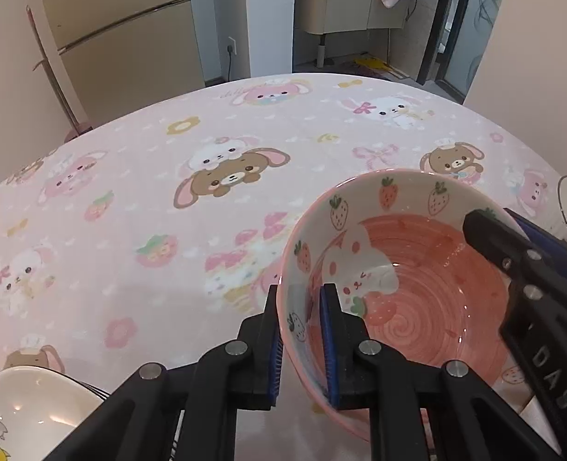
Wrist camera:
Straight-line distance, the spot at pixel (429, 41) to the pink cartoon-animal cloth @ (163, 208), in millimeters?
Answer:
Approximately 2023 millimeters.
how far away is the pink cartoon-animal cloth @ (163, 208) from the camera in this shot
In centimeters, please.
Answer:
Approximately 20.5 centimeters.
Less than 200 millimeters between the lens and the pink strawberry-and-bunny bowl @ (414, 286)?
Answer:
Yes.
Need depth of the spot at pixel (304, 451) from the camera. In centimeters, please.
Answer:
Approximately 11.7 centimeters.
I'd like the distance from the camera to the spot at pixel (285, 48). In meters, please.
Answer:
Approximately 1.182 meters.
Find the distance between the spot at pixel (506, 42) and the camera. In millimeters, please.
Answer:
Approximately 275 millimeters.
